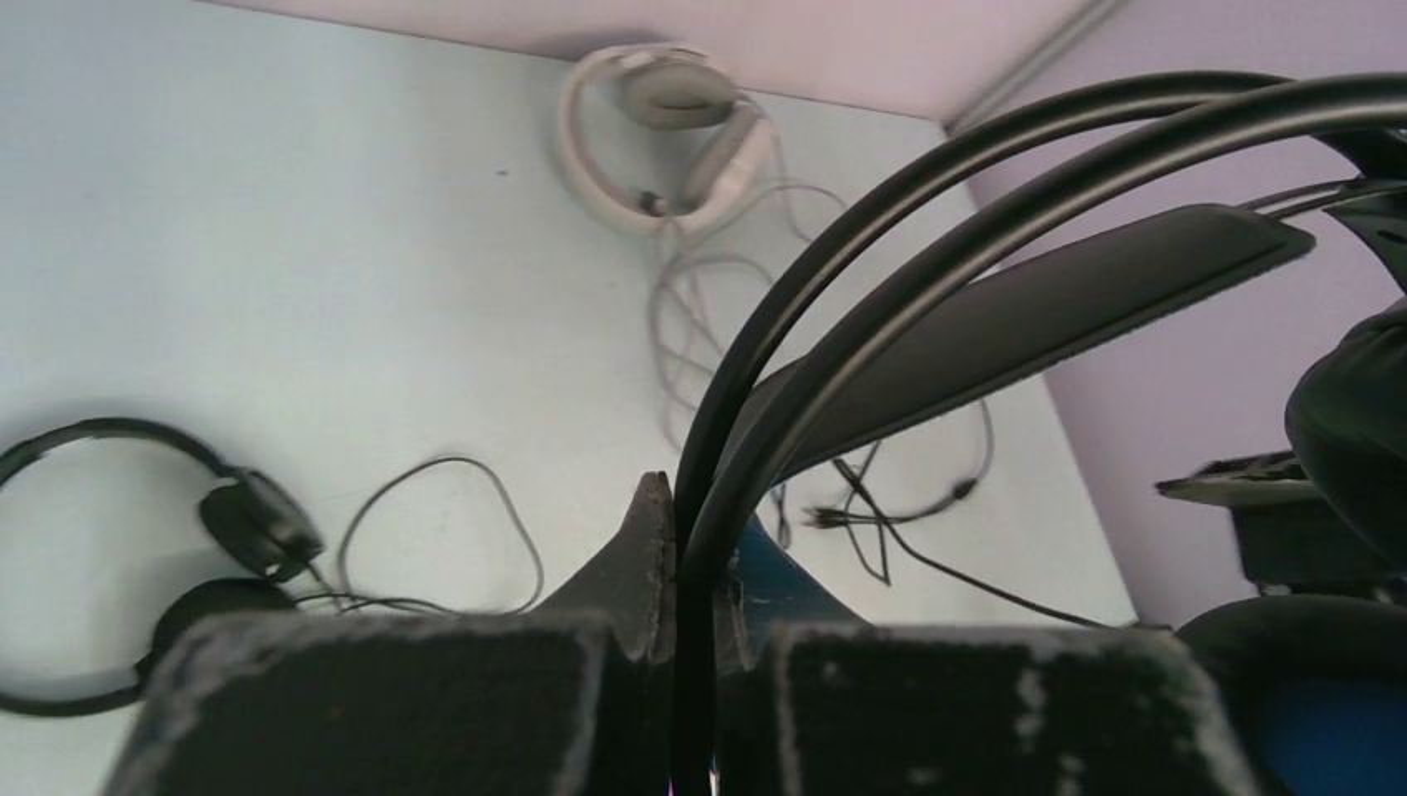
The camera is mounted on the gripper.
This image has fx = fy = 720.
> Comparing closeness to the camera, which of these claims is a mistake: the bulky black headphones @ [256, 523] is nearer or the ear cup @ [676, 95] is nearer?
the ear cup is nearer
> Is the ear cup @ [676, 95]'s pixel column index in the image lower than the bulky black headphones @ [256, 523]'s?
no
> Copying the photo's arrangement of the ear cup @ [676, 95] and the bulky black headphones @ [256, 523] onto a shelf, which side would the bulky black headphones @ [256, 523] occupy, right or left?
left
